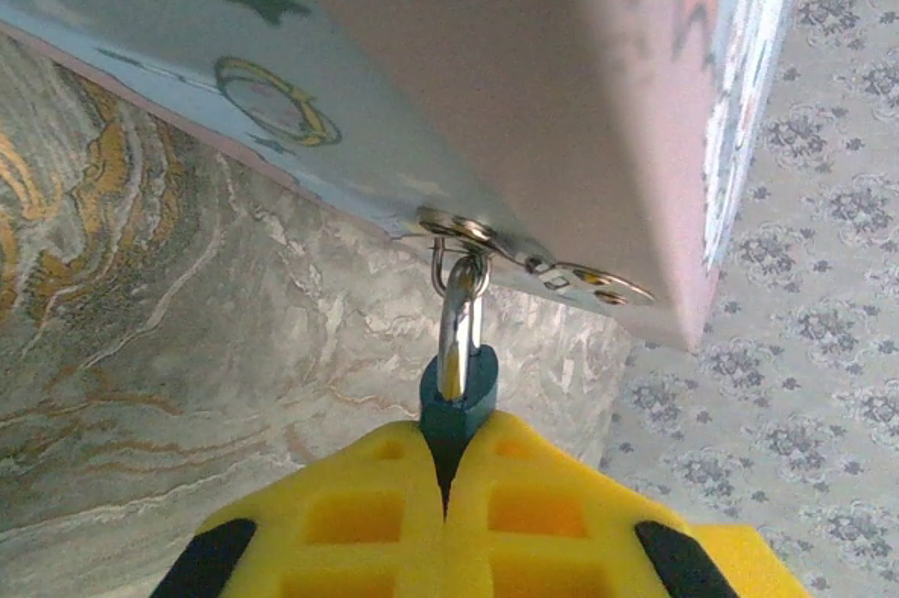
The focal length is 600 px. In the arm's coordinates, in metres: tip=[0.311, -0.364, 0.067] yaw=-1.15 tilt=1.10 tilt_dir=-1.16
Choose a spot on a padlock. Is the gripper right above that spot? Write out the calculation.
Padlock: pixel (457, 398)
Where the gripper would land: (217, 367)
Gap right in the image ≈ -0.001 m
Gap up in the image ≈ 0.013 m, ignoring height (the point only appears below the landing spot because of the viewpoint)
Image right, in the arm's axes = (cos(yaw), sin(yaw)) = (cos(-1.15), sin(-1.15)) = (0.408, -0.913)
Image up, in the arm's axes = (-sin(yaw), cos(yaw)) = (0.913, 0.408)
Move = gap right × image right + gap up × image up = -0.001 × (0.408, -0.913) + 0.013 × (0.913, 0.408) = (0.011, 0.006) m
Goal = tip + move = (0.311, -0.364) + (0.011, 0.006) = (0.322, -0.358) m
Length of the move = √(0.011² + 0.006²) = 0.013 m
Lined up (within 0.02 m)? 0.013 < 0.02, so yes
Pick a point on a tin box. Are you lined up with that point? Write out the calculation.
Tin box: pixel (397, 52)
Where the gripper would land: (217, 367)
Gap right in the image ≈ -0.017 m, ignoring height (the point only appears right of the landing spot because of the viewpoint)
Gap up in the image ≈ 0.065 m
Image right, in the arm's axes = (cos(yaw), sin(yaw)) = (cos(-1.15), sin(-1.15)) = (0.408, -0.913)
Image up, in the arm's axes = (-sin(yaw), cos(yaw)) = (0.913, 0.408)
Move = gap right × image right + gap up × image up = -0.017 × (0.408, -0.913) + 0.065 × (0.913, 0.408) = (0.052, 0.042) m
Goal = tip + move = (0.311, -0.364) + (0.052, 0.042) = (0.363, -0.322) m
Length of the move = √(0.052² + 0.042²) = 0.067 m
Lined up (within 0.02 m)? 0.067 ≥ 0.02, so no
